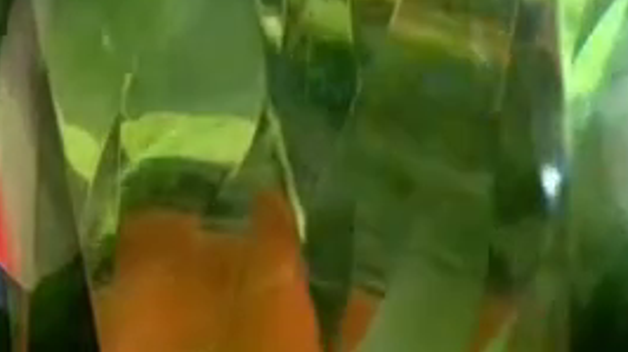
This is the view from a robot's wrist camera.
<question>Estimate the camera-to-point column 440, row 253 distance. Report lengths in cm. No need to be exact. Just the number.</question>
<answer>8</answer>
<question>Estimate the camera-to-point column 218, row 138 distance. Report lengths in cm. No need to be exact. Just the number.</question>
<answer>7</answer>
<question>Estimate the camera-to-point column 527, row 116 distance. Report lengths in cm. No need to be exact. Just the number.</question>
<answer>7</answer>
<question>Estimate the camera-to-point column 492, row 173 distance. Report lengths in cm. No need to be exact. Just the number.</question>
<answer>7</answer>
